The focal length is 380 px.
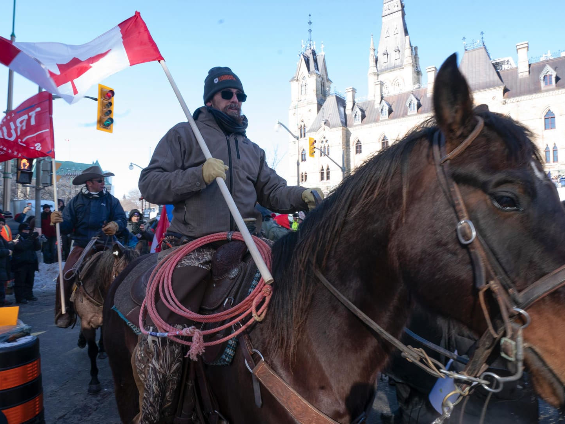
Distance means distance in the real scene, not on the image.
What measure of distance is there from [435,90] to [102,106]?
9.56 meters

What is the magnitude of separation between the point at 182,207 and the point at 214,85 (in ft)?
2.91

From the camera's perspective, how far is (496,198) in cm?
125

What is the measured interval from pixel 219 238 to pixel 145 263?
0.98 m

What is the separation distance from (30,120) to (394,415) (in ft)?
19.3

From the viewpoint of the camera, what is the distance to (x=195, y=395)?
7.47 ft

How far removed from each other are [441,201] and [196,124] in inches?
72.1

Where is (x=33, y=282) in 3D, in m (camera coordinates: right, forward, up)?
(-7.75, 11.89, -2.20)

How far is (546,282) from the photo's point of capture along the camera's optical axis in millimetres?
1126

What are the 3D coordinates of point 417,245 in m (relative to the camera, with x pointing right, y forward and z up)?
(0.48, 1.35, -0.12)

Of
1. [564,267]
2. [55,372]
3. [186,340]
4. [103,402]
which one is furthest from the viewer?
[55,372]

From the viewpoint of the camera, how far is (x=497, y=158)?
1264mm

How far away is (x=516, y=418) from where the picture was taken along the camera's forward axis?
2.88m

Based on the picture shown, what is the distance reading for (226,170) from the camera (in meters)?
2.46

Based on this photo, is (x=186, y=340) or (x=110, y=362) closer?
(x=186, y=340)

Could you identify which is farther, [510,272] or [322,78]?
[322,78]

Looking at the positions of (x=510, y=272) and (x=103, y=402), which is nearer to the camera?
(x=510, y=272)

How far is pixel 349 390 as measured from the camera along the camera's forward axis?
5.25 ft

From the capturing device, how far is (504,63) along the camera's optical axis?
57510 mm

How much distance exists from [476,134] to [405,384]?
3.37m

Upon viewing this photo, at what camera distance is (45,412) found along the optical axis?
176 inches

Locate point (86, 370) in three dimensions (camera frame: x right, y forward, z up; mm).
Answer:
(-3035, 5886, -2446)

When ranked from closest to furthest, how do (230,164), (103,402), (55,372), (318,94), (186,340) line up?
(186,340), (230,164), (103,402), (55,372), (318,94)
